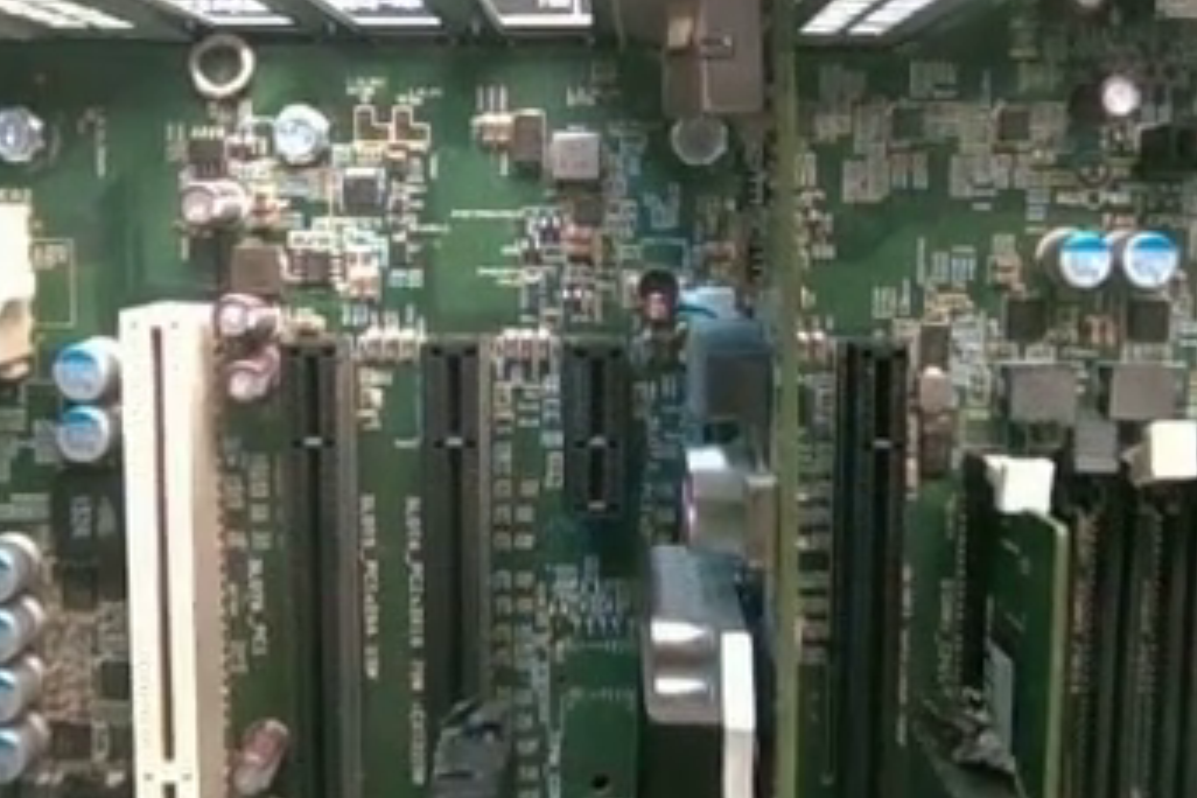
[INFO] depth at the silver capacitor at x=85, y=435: 7.8 inches
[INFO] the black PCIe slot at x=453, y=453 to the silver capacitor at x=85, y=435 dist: 2.1 inches
